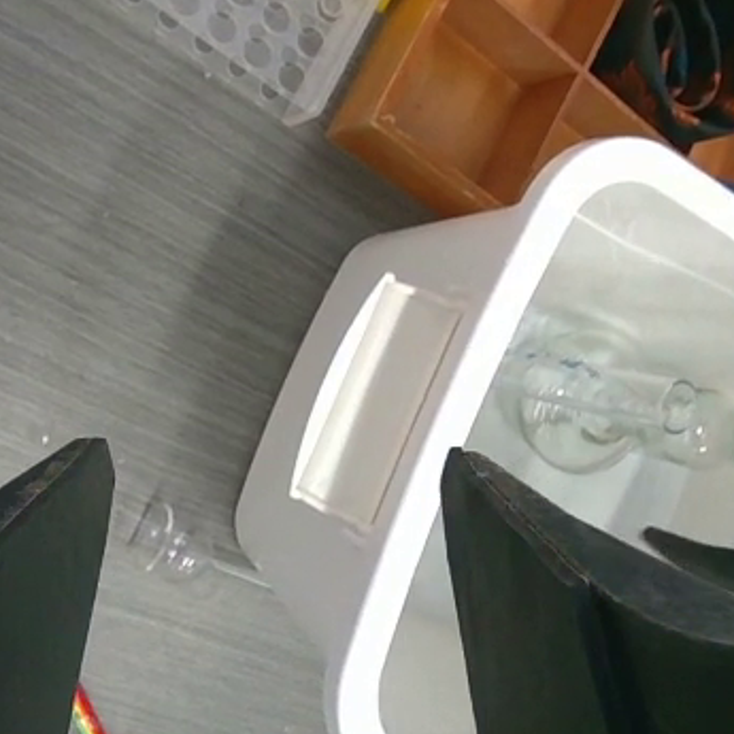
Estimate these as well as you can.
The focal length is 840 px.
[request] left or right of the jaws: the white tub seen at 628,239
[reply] Right for the white tub seen at 628,239.
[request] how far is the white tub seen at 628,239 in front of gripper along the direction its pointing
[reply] Close to 16.3 centimeters.
